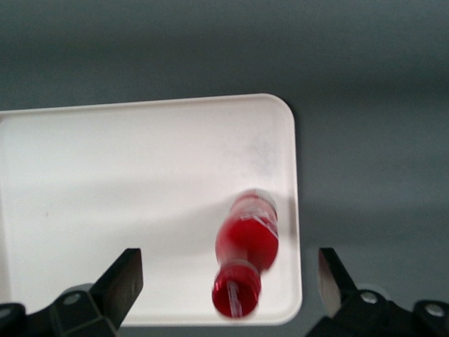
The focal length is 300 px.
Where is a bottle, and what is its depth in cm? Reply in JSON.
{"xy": [247, 235], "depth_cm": 22.7}
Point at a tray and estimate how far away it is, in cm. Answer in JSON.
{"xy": [96, 181], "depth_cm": 36.1}
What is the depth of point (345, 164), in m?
0.34
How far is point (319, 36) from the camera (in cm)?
33.1
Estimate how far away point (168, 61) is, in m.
0.34
